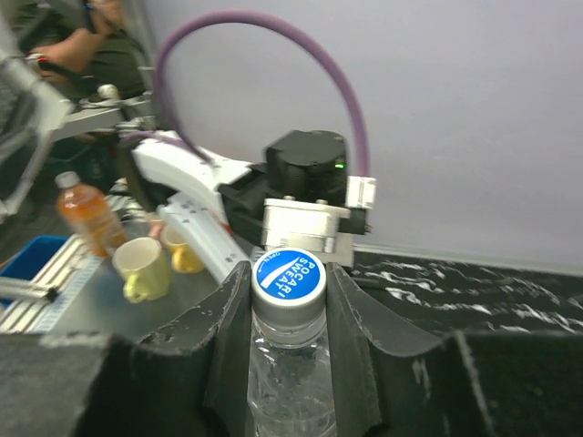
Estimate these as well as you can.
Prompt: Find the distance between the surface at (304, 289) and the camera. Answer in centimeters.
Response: 11.7cm, roughly.

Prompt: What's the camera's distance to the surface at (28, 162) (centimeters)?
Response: Estimated at 47.6cm.

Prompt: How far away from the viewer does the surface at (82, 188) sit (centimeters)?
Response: Depth: 73.2cm.

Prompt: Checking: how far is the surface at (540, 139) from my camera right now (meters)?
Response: I'd say 0.608m.

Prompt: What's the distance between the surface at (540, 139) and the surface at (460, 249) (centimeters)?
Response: I get 29.4cm.

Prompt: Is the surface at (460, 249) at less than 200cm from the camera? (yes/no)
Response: Yes.

